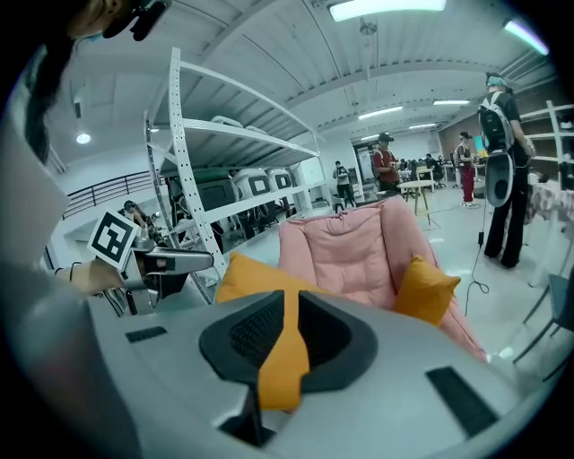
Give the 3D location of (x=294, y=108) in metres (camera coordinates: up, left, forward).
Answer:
(2.558, -0.071, 2.384)

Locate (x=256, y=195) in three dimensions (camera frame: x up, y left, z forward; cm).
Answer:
(23.6, 26.6, 99.1)

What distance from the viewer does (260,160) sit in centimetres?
139.4

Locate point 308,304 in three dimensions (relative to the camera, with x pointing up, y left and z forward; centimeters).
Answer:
(-5.7, -1.3, 9.2)

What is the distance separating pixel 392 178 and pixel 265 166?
1.88m

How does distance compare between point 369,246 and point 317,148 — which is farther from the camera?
point 317,148

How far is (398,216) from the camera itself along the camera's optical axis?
0.50 meters

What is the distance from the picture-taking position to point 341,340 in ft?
0.20

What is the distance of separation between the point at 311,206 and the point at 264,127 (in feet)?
5.15

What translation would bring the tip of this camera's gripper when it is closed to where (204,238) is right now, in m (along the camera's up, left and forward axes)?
(0.011, 0.327, 0.365)

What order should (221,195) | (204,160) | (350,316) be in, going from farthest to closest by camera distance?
(204,160), (221,195), (350,316)

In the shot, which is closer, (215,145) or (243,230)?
(215,145)

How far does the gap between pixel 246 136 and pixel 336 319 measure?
3.029ft

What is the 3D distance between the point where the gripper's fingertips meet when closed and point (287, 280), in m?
0.30

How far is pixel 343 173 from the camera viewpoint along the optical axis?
4.36m

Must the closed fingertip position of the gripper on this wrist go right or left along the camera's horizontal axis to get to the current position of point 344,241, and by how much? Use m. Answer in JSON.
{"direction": "right", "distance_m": 0.251}

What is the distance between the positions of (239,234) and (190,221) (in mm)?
1761

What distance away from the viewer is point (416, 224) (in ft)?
1.44

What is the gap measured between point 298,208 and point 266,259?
175.6 centimetres

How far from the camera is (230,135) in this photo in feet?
2.06

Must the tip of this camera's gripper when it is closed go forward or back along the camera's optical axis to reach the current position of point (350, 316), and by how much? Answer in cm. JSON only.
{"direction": "back", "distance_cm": 4.0}

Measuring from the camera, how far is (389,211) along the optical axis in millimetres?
543

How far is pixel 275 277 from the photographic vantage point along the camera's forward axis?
14.54 inches

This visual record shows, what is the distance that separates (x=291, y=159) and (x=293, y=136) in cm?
58.8

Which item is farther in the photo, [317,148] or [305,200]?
[305,200]

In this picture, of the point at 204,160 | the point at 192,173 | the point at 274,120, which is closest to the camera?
the point at 192,173

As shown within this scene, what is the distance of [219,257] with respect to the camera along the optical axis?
51.4 cm
